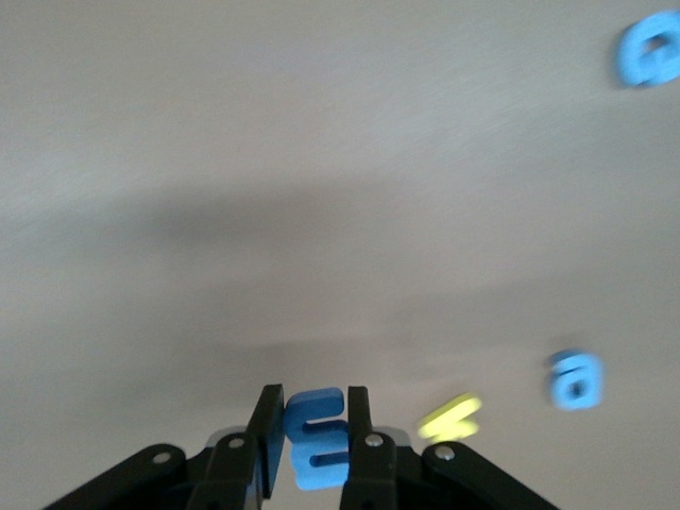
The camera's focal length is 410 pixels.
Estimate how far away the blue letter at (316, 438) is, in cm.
15.5
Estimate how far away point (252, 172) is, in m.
0.210
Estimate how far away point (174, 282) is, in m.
0.222
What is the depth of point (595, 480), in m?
0.254
